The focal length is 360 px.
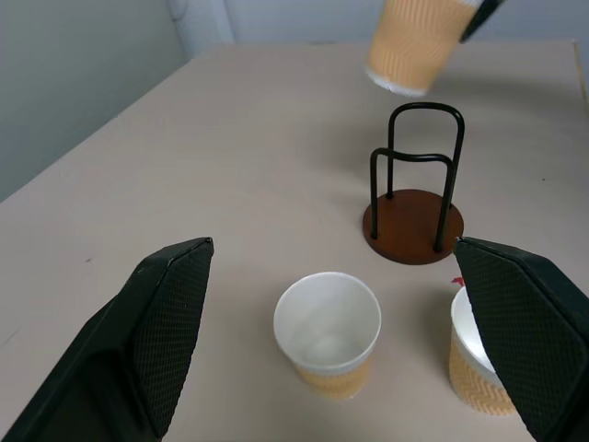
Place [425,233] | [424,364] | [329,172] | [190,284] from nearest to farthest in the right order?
[190,284], [424,364], [425,233], [329,172]

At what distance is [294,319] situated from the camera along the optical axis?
0.274 meters

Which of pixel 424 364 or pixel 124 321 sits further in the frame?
pixel 424 364

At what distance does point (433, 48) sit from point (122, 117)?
0.639 metres

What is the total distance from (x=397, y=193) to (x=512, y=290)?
348mm

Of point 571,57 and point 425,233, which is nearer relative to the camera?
point 425,233

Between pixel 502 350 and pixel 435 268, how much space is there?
0.940 ft

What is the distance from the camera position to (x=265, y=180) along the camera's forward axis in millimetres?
486

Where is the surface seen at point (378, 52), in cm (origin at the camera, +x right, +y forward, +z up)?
(7.0, 29.9, 14.2)

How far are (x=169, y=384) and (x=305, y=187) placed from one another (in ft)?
1.310

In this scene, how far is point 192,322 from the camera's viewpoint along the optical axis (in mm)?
87

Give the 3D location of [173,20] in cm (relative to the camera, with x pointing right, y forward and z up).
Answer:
(-32.4, 96.0, 54.1)

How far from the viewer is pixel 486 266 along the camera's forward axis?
8.6cm

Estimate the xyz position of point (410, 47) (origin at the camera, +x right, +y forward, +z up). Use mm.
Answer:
(90, 279, 136)

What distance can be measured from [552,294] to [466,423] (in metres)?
0.243

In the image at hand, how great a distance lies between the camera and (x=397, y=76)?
29.9 centimetres

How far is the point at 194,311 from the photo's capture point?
0.087 metres

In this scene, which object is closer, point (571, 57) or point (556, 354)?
point (556, 354)

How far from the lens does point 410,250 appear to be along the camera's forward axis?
1.174 ft

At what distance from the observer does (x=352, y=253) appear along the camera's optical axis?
38.0cm

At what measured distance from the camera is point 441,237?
1.125ft

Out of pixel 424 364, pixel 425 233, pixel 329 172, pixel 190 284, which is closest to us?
pixel 190 284

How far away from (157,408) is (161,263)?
0.091 feet
